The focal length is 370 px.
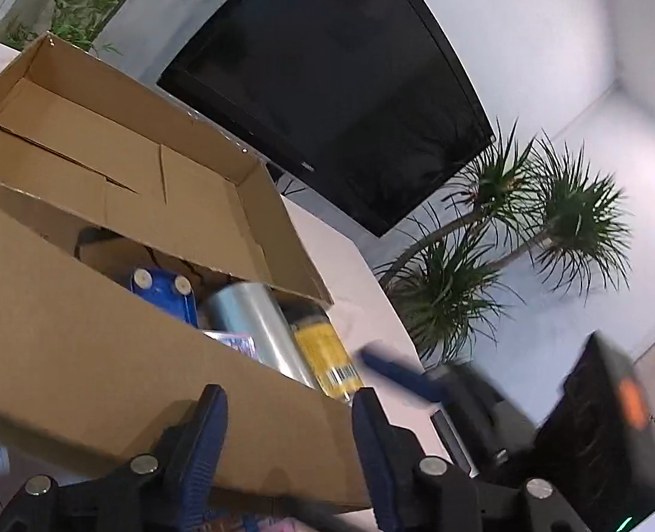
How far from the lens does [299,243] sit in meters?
0.532

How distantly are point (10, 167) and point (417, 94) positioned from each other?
113.4cm

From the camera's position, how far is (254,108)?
37.49 inches

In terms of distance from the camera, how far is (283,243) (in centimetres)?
54.6

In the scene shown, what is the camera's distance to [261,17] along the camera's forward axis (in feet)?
2.527

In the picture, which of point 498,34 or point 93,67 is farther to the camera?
point 498,34

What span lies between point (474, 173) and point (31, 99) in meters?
1.496

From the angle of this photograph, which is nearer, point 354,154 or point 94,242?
point 94,242

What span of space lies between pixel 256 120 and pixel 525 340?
1560mm

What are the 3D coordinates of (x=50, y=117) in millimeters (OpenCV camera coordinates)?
(-354, -206, 351)

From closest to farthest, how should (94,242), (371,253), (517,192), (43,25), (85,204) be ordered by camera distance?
(94,242), (85,204), (43,25), (517,192), (371,253)

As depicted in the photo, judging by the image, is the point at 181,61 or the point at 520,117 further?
the point at 520,117

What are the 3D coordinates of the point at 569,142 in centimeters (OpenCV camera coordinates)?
(133.7, -68.7, 160.7)

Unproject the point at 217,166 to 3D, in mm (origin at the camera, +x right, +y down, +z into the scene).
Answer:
(-191, -179, 617)

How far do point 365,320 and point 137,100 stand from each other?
61.6 centimetres

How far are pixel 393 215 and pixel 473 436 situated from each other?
1.312 metres

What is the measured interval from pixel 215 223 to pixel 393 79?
817 millimetres

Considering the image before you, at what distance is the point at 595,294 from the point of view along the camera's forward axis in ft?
4.996

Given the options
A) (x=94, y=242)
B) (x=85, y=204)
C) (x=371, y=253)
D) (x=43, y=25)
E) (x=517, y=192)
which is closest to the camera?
(x=94, y=242)

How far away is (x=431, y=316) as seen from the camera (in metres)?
1.452

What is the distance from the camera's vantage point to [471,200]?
1.433 metres

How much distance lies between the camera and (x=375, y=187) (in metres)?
1.324

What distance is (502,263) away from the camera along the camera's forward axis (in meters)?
1.509
